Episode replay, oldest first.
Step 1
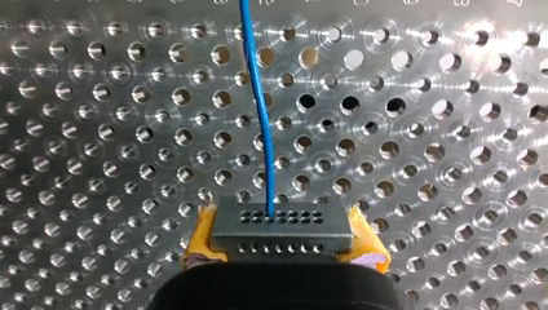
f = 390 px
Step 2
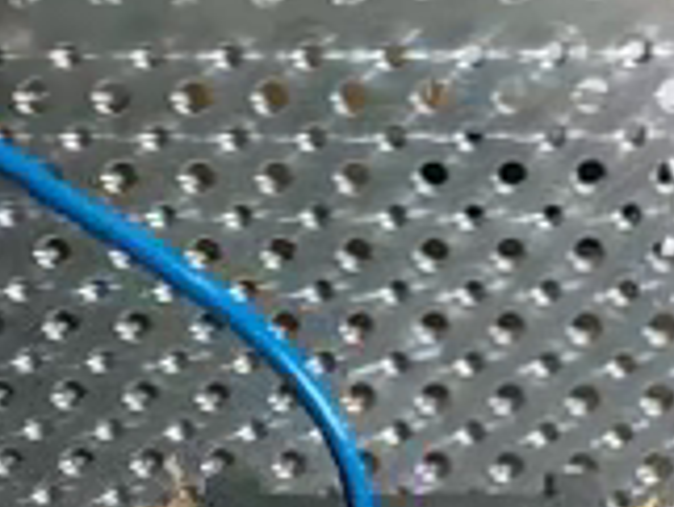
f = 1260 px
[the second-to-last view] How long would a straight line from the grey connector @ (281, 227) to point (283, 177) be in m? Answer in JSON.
{"result_m": 0.081}
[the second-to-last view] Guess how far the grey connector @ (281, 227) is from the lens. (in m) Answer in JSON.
{"result_m": 0.114}
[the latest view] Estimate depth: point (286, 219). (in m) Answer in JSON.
{"result_m": 0.329}
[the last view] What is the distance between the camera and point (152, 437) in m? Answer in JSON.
{"result_m": 0.347}
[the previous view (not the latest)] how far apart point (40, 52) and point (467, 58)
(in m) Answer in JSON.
{"result_m": 0.196}
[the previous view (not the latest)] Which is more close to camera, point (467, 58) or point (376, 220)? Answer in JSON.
{"result": "point (467, 58)"}
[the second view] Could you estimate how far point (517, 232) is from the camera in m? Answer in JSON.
{"result_m": 0.324}
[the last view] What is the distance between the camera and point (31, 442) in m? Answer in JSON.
{"result_m": 0.351}
